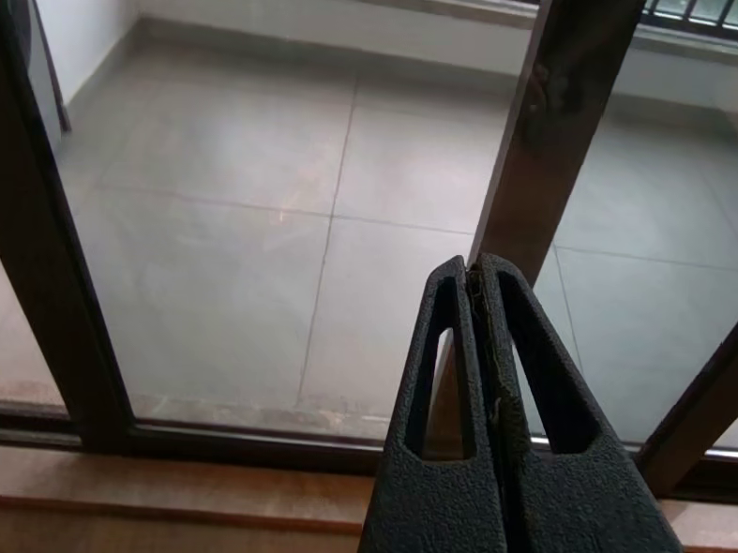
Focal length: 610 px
Q: Camera distance of the spot at pixel (43,318)?
A) 385 millimeters B) 831 millimeters C) 178 millimeters D) 1792 millimeters
A: B)
Q: depth from camera for the spot at pixel (53,549)
A) 8106 millimeters B) 3987 millimeters C) 965 millimeters D) 1961 millimeters
A: C)
Q: What's the depth to the spot at pixel (714,518)?
A) 2334 millimeters B) 1079 millimeters
A: B)
Q: What distance is there between the spot at pixel (43,318) and the spot at pixel (143,495)?
A) 364 millimeters B) 164 millimeters C) 244 millimeters
A: A)
Q: How much distance lies between the spot at pixel (697,454) and the spot at pixel (53,549), point to point?
A) 1001 millimeters B) 470 millimeters C) 2132 millimeters D) 4540 millimeters
A: A)
